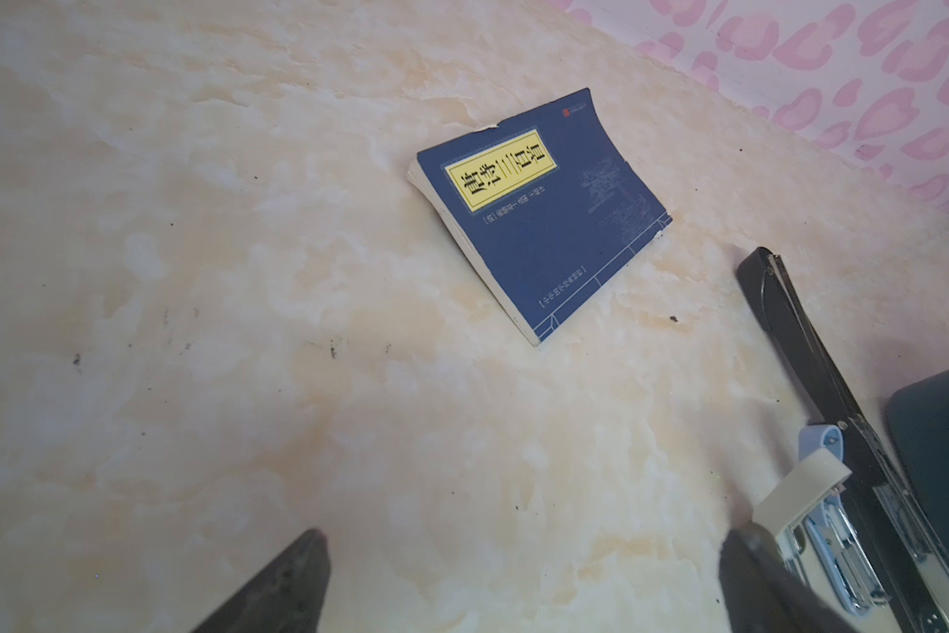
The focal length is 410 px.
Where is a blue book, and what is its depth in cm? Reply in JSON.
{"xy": [550, 213], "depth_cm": 28.9}
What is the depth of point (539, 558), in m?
0.20
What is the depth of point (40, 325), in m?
0.17
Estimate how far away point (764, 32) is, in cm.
49.9
